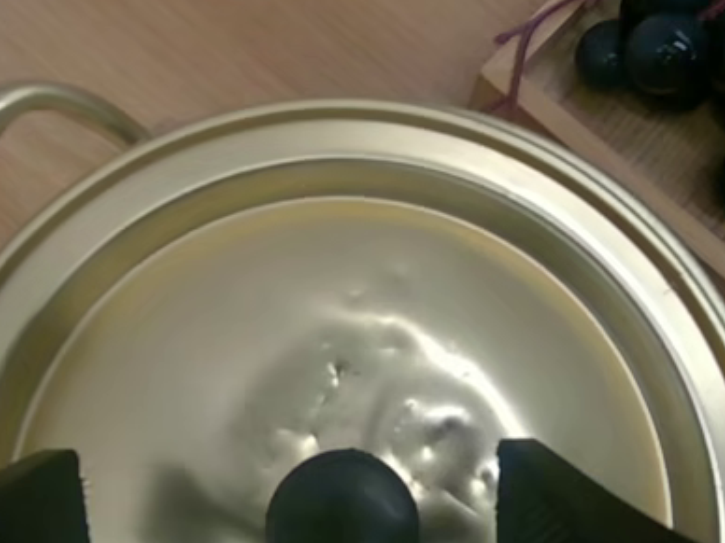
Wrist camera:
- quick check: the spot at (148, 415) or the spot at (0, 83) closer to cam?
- The spot at (148, 415).
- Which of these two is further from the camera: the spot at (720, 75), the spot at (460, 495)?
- The spot at (720, 75).
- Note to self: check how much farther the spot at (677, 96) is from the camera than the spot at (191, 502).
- 73 mm.
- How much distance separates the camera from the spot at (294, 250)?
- 151 mm.
